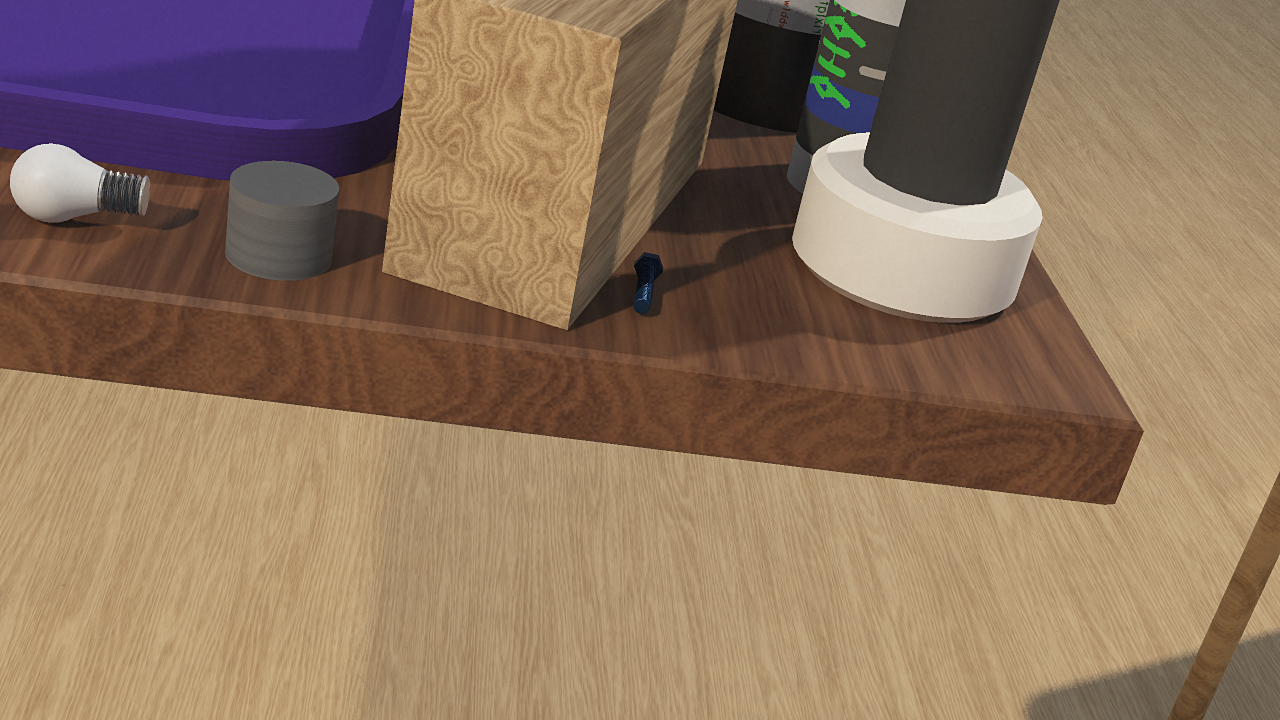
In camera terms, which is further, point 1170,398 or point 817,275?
point 1170,398

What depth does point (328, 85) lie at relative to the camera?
0.576 metres

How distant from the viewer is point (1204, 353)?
7.501 ft

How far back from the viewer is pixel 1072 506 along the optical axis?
1858 millimetres

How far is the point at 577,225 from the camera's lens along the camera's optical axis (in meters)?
0.442

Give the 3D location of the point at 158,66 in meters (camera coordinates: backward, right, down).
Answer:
(-0.563, -0.167, -0.102)

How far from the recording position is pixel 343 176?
520 mm

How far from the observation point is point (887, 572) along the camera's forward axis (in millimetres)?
1676

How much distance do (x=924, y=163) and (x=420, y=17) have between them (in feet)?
0.532

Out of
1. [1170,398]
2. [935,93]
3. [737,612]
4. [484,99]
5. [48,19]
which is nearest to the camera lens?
[484,99]

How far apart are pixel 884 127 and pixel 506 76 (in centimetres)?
13.3

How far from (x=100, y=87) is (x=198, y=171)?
0.066 metres

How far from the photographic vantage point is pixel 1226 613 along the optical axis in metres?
1.445

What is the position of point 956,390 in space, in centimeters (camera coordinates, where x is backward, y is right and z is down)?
(-47.1, 9.2, 0.9)

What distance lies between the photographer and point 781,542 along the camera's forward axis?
1687 millimetres

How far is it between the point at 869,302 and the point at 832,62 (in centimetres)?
9.9

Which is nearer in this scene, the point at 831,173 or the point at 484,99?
the point at 484,99
